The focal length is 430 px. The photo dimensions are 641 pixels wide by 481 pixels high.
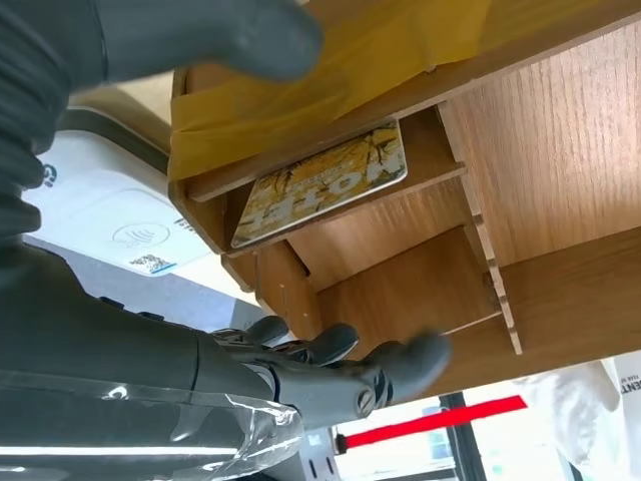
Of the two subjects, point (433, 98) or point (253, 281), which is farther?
point (253, 281)

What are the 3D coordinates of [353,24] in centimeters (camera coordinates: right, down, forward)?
(1.1, -7.4, 14.7)

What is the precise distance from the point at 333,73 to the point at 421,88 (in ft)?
0.104

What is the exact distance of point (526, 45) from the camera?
4.89 inches

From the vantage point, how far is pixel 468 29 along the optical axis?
131 millimetres

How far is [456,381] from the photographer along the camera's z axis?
23.8 cm

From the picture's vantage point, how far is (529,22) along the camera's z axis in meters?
0.126

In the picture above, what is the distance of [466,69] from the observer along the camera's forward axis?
13.0 cm

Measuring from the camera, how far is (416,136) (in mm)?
161

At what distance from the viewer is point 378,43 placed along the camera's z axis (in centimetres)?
14.1

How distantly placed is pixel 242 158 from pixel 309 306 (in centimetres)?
12.0

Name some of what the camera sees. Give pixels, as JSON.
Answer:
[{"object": "box", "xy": [600, 151]}, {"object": "yellow patterned card", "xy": [323, 185]}, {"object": "reader", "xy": [108, 225]}]

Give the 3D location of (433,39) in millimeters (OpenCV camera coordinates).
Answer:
(35, -63, 134)

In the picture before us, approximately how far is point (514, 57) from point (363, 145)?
0.051m

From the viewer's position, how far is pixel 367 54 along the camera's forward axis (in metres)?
0.143

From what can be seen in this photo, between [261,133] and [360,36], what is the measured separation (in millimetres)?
47
